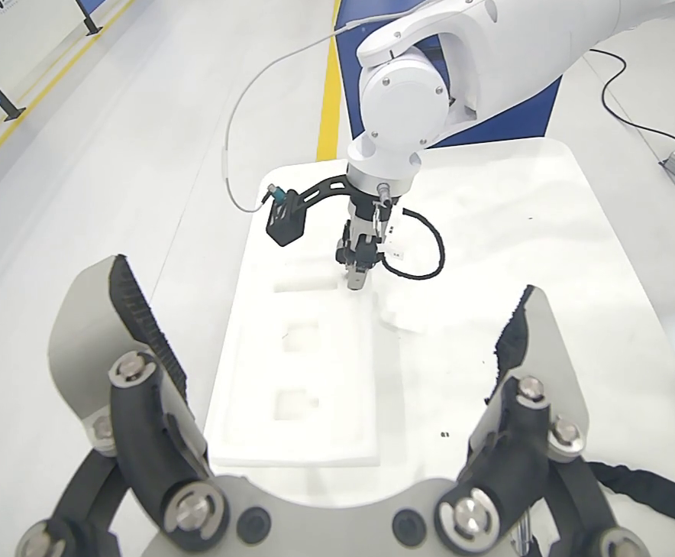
<question>Could you estimate how far the spot at (595, 66) is from the camera (feet)?</question>
<answer>I'd say 6 feet.</answer>
<question>Work out how far the spot at (145, 241) is from the spot at (595, 66). In feet, please.</question>
<answer>That's roughly 8 feet.</answer>
<question>Camera distance of the spot at (48, 304) (feet)?</question>
<answer>It's 5 feet away.</answer>
